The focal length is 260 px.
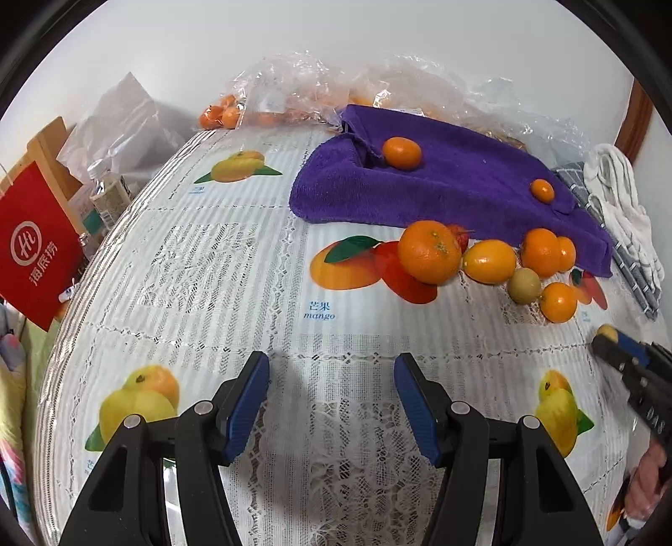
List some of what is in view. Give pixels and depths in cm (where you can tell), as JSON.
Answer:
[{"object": "yellow-orange fruit", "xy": [489, 261], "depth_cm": 14.8}, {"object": "fruit-print tablecloth", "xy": [235, 269], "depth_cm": 15.6}, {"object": "purple towel", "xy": [458, 185]}, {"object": "small orange", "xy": [402, 152], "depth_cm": 21.8}, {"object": "little yellowish fruit", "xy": [607, 332]}, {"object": "big orange", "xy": [429, 251], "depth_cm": 14.1}]

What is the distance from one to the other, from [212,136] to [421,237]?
322mm

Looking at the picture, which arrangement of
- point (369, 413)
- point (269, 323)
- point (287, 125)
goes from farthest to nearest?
point (287, 125)
point (269, 323)
point (369, 413)

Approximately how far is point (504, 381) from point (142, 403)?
0.202 meters

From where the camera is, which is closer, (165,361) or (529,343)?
(165,361)

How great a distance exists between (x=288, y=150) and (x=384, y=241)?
16.7 cm

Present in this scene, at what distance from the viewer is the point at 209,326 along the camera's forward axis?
0.132 m

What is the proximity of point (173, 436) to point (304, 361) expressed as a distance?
75 millimetres

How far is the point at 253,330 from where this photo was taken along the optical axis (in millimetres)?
134

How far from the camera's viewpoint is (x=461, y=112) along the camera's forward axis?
301 millimetres

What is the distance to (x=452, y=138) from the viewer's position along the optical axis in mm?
292

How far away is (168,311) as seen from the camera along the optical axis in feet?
0.441

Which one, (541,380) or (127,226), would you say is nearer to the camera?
(541,380)

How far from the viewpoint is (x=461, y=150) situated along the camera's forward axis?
296 millimetres

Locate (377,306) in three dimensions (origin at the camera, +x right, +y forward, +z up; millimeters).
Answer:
(26, 147, -9)

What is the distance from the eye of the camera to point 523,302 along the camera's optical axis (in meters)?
0.146

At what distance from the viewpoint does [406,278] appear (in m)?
0.160

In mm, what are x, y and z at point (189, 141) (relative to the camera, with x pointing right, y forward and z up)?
(-206, 287, 216)
